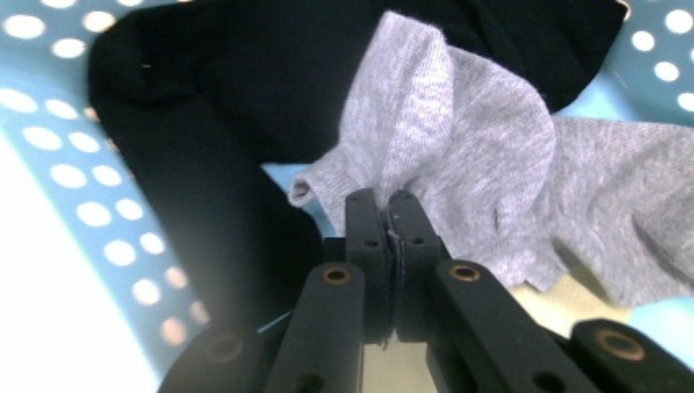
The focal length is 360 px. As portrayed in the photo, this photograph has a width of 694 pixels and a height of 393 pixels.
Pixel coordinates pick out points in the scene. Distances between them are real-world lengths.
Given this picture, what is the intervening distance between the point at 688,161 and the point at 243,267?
0.174 meters

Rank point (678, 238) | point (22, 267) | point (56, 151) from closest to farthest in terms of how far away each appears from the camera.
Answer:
1. point (22, 267)
2. point (56, 151)
3. point (678, 238)

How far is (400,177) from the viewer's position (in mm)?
109

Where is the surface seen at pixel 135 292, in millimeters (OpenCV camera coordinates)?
(-64, 29, 107)

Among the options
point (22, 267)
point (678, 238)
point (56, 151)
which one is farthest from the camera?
point (678, 238)

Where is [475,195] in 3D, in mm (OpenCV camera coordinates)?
(45, 0, 123)

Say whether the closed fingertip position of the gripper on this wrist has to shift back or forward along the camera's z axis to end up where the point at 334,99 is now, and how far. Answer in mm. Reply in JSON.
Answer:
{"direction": "forward", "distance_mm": 50}

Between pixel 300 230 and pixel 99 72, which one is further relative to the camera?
pixel 300 230

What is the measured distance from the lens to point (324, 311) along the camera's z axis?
61 millimetres

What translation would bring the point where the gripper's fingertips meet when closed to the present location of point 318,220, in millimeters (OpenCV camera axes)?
(-22, 5, 55)

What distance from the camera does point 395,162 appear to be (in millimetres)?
105

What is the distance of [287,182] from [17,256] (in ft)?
0.327

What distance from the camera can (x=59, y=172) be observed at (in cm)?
10.8

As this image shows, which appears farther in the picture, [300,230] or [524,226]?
[300,230]

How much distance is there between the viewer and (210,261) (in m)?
0.138

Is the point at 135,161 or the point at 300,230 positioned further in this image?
the point at 300,230

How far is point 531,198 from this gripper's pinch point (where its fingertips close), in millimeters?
57

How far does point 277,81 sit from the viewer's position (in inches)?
6.44

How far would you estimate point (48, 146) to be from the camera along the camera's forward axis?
0.111 m

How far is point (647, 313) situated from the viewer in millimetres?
160

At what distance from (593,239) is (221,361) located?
14.7cm

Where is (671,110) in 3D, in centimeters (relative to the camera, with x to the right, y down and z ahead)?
(13.5, -3.5, 14.7)

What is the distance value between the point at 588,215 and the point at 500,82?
0.078 m

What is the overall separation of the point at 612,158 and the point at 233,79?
165 millimetres

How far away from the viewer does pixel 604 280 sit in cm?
14.1

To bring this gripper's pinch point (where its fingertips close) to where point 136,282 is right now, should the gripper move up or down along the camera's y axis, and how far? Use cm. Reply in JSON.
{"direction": "down", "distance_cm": 2.0}

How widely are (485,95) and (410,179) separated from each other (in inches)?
1.34
